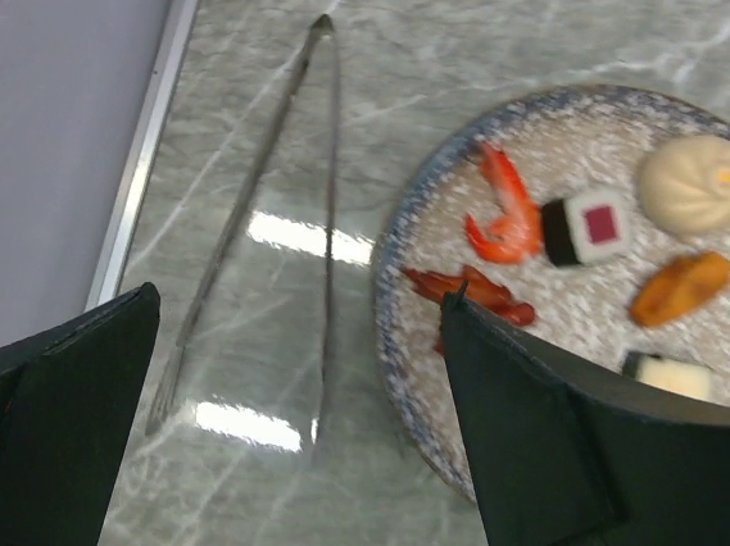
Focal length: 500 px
(1) Pulling the white dumpling to centre it in the picture: is the trailing edge its left or right side?
Solution: right
(2) Compared with panning right, does panning the camera left carry less or more chance of the speckled plate @ (568, 139) blocking the middle of the view?
Solution: less
(3) If I poke the speckled plate @ (568, 139) on its right side, will it slide toward the centre of the photo?
Solution: yes
(4) If only the left half of the picture were kept, would the white dumpling be cropped out?
Solution: yes
